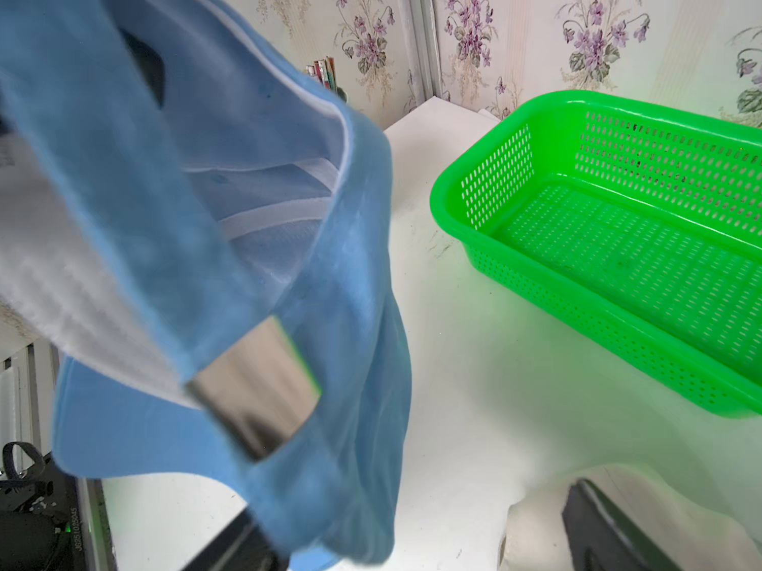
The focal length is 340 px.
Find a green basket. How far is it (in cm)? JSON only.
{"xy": [709, 242], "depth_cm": 38.2}
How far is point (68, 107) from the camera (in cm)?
5.5
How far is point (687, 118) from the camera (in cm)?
35.8
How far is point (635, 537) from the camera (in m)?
0.067
